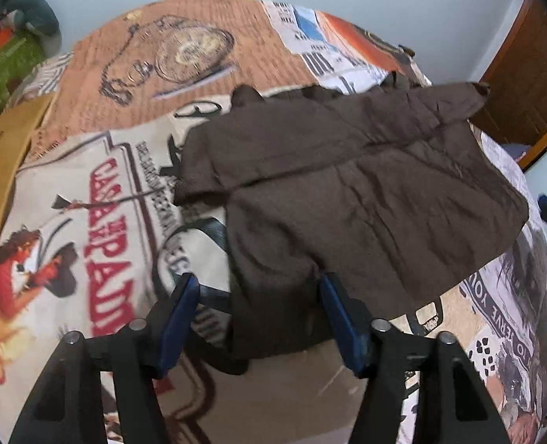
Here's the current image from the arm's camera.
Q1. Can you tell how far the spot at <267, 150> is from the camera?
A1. I'd say 0.152 m.

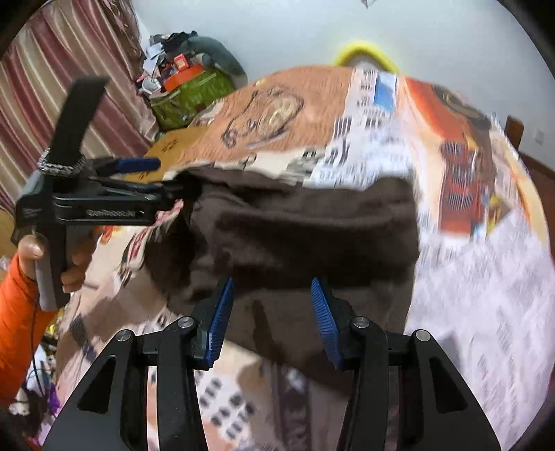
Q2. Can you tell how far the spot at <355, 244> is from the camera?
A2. I'd say 0.132 m.

